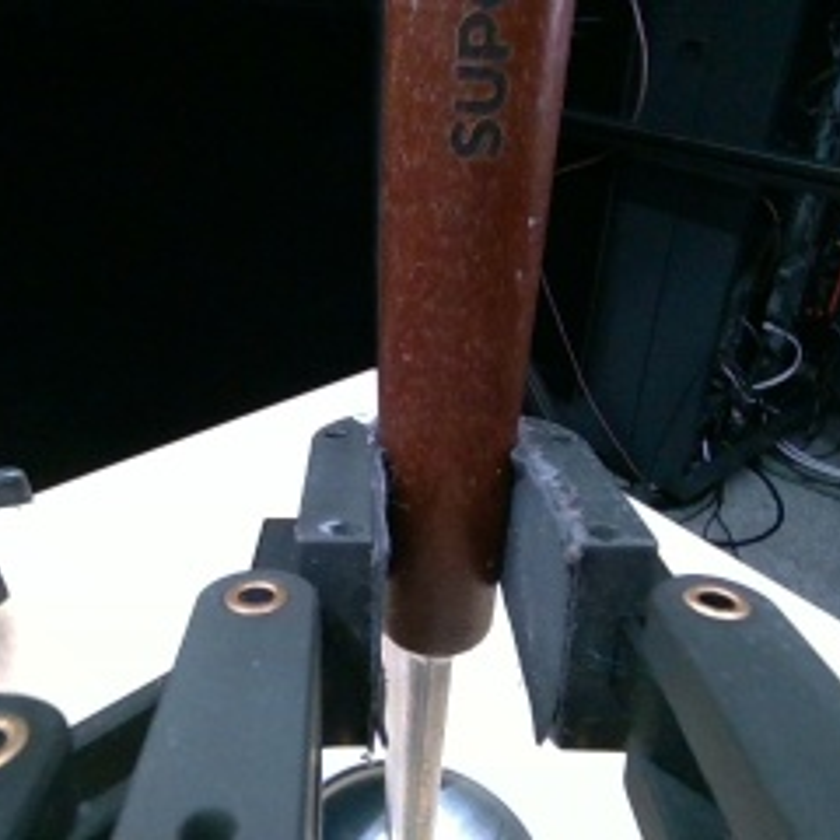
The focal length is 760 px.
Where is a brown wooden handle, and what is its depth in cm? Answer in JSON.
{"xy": [477, 54], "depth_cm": 7.1}
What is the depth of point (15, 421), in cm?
112.6
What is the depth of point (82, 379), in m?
1.163
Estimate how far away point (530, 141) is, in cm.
7.5
